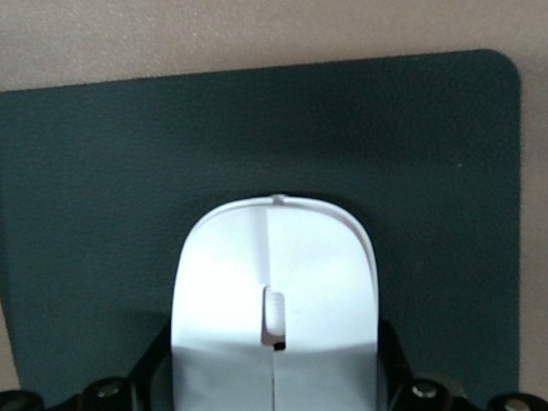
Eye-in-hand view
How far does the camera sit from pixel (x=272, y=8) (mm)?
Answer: 135 mm
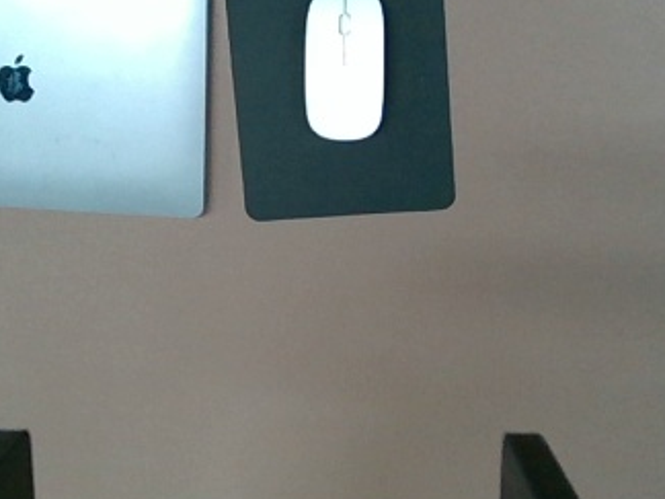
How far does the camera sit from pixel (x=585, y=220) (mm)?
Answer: 620 mm
